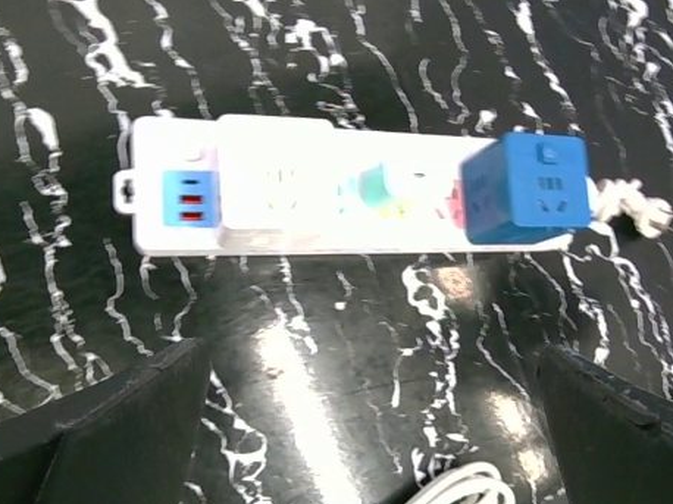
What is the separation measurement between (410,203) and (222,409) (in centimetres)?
17.8

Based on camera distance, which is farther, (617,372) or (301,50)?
(617,372)

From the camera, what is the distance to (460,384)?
0.40 m

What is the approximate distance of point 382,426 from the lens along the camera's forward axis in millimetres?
382

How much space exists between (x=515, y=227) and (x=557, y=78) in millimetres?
200

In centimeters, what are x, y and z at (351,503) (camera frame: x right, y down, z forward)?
(1.0, 16.5, 36.7)

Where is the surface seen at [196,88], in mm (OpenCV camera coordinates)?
(-91, -106, 386)

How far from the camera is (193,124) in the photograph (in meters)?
0.35

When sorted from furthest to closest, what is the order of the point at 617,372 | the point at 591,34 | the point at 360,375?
the point at 591,34 > the point at 617,372 > the point at 360,375

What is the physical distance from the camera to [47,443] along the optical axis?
0.265 feet

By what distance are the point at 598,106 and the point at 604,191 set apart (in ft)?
0.30

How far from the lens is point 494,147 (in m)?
0.35

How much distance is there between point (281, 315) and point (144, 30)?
0.20 metres

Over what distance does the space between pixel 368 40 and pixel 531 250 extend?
19.9cm

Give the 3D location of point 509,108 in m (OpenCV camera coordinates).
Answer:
(0.138, -0.115, 0.455)

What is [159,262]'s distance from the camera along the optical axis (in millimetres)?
361

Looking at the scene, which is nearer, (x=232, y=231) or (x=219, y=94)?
(x=232, y=231)

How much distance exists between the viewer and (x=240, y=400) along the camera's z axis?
360 millimetres

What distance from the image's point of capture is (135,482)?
10.5 cm

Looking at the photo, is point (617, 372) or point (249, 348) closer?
point (249, 348)

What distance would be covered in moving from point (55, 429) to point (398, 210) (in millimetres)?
307

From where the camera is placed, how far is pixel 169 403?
12.2 centimetres

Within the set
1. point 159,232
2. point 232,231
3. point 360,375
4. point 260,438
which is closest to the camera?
point 232,231
